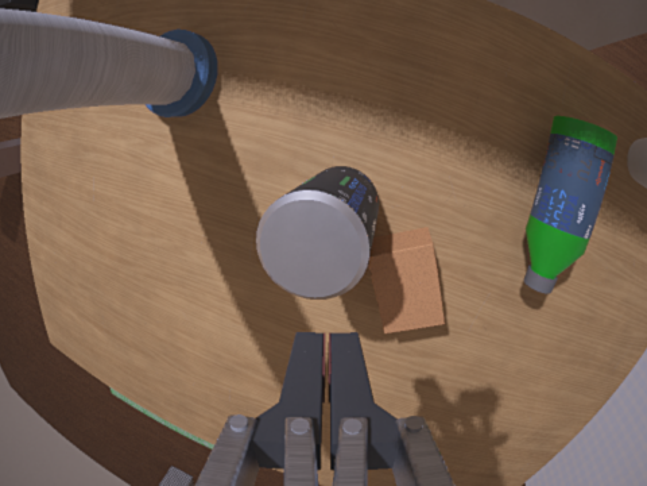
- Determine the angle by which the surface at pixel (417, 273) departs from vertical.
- 90°.
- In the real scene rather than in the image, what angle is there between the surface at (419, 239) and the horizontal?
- 89°.
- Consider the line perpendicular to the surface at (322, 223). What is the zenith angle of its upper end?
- 0°.
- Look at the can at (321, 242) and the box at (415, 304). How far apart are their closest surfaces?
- 0.9 cm.
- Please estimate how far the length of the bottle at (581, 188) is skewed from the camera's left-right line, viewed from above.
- 81°.
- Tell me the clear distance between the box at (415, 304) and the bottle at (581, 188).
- 7.9 cm.
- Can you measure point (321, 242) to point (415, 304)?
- 12.6 cm.
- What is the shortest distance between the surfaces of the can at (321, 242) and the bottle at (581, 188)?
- 12.9 cm.
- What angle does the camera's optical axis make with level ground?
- 67°.
